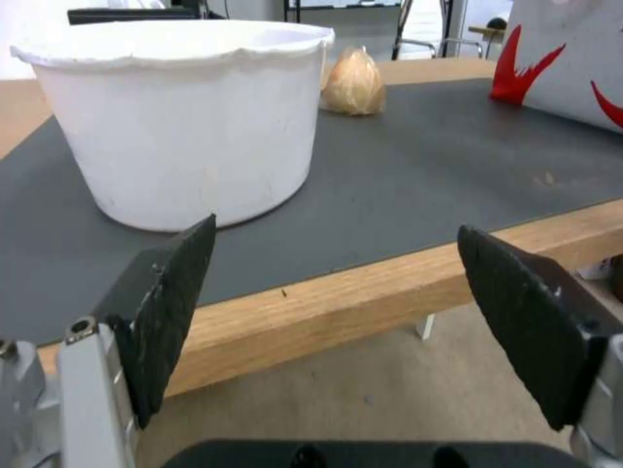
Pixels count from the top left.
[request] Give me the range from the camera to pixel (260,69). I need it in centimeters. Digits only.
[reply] 18.9
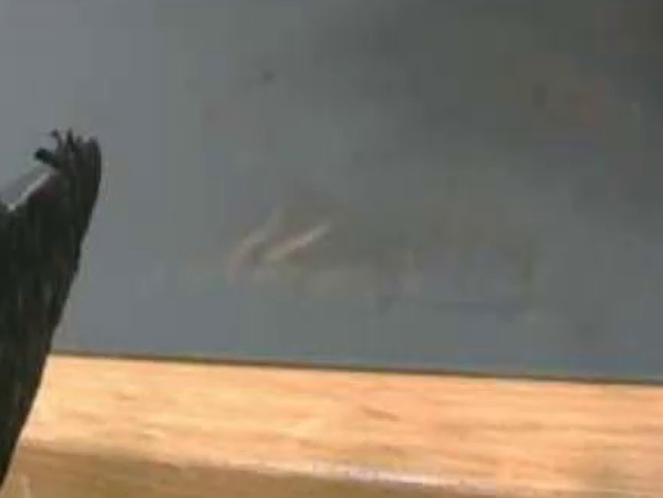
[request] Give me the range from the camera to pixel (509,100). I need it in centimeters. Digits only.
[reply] 29.5
